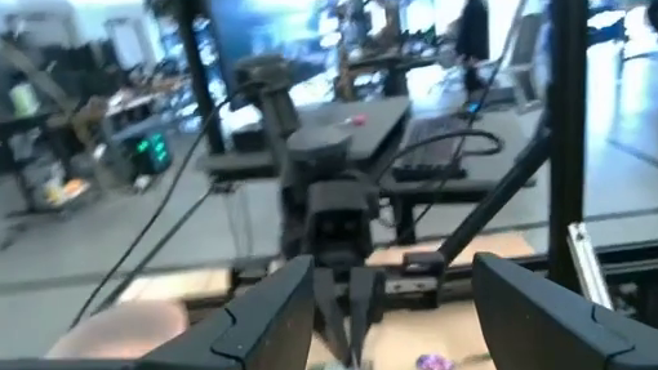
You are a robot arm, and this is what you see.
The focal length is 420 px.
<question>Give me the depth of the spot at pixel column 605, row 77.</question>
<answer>4.45 m</answer>
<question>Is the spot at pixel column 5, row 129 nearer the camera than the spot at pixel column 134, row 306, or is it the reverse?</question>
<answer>the spot at pixel column 134, row 306</answer>
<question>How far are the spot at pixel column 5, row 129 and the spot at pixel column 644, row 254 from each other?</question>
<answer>4.45 m</answer>
